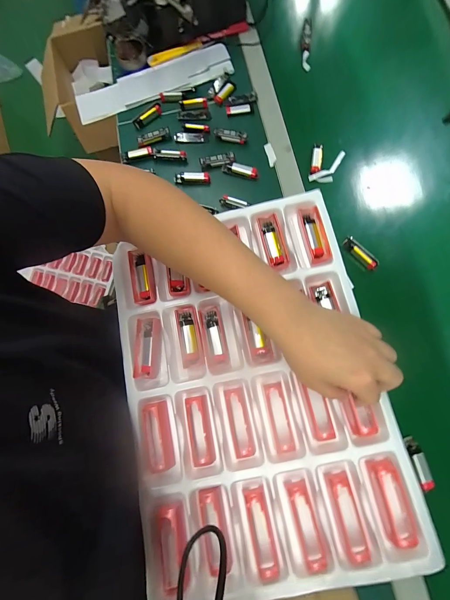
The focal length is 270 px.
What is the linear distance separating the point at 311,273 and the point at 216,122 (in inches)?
15.86

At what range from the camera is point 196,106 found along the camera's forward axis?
1.860ft

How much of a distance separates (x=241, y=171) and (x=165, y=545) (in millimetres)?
565

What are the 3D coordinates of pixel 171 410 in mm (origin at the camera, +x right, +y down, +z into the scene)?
(-70, 144, 354)

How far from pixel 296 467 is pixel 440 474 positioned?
311 millimetres

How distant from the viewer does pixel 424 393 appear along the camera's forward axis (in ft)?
1.659

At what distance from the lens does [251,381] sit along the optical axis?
1.127 feet

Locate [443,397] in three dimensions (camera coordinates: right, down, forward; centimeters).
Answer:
(39.4, 17.7, 48.9)

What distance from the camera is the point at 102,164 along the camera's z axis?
285 mm

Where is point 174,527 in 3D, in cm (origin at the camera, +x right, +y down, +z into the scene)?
(-5.7, 25.6, 30.5)

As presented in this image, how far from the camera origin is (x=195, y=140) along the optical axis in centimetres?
55.2

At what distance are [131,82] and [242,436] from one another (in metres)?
0.739

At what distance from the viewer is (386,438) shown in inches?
12.32

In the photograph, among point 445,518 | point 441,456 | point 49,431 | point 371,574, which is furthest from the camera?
point 441,456

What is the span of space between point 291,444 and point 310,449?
28mm

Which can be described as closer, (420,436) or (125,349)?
(125,349)

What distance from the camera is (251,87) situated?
55.7cm

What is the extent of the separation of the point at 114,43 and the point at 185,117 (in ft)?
0.916

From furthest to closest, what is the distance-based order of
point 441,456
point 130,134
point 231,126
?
1. point 130,134
2. point 231,126
3. point 441,456

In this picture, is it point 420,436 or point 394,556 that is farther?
point 420,436

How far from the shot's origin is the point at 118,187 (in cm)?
27.5

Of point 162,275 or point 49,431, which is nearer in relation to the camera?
point 49,431

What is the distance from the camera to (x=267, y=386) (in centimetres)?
33.3
